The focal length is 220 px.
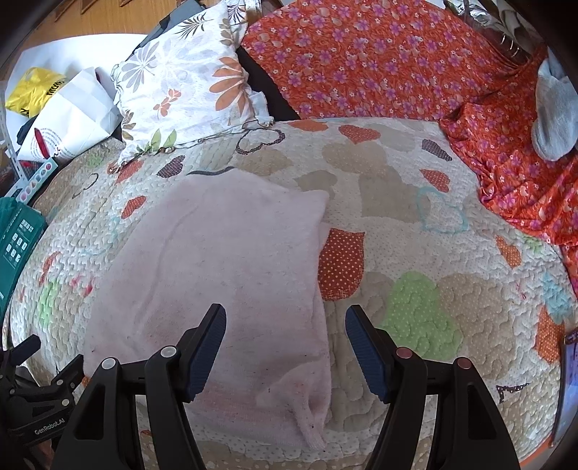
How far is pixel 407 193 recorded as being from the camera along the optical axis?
287 mm

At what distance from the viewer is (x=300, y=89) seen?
459mm

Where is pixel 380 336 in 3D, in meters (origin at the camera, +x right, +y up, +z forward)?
(0.040, -0.037, 0.083)

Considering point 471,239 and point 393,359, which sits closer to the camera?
point 393,359

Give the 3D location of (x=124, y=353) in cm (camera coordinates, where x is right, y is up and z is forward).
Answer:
(-11.7, -7.6, 11.6)

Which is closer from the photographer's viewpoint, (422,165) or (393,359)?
(393,359)

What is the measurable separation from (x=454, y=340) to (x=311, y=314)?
146 mm

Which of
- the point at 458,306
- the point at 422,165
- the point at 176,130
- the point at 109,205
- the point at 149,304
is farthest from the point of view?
the point at 176,130

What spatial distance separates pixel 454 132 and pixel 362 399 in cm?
58.3

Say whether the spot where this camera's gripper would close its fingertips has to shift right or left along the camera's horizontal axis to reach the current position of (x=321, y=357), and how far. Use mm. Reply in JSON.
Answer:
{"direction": "right", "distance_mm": 22}

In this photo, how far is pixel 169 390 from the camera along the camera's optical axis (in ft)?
0.168

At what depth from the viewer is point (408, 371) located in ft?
0.196

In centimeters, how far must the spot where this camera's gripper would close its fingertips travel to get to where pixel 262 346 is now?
3.1

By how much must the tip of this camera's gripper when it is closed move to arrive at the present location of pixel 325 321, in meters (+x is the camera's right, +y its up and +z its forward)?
(0.031, -0.021, 0.040)

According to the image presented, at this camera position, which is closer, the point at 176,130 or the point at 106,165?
the point at 176,130

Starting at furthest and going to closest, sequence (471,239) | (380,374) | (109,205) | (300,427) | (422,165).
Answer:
(109,205) > (422,165) > (471,239) > (300,427) > (380,374)

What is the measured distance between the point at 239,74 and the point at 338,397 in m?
0.586

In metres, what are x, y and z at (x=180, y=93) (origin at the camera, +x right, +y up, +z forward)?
(-0.248, 0.366, 0.387)

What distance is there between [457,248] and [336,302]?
0.589 ft

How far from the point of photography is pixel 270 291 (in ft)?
0.521

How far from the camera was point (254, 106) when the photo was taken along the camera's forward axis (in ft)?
1.494

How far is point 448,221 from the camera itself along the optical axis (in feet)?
0.813

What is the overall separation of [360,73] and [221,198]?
474 millimetres

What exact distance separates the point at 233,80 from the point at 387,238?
0.458 m

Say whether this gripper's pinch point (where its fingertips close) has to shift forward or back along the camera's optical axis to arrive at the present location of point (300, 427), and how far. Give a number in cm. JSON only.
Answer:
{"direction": "back", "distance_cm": 3.5}

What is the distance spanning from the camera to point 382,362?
67mm

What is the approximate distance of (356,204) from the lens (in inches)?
11.02
